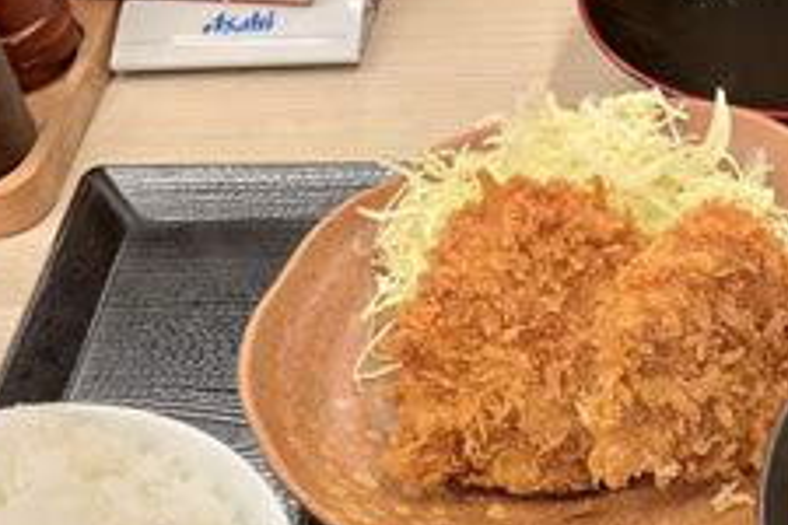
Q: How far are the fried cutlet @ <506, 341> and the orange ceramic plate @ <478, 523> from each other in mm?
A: ~54mm
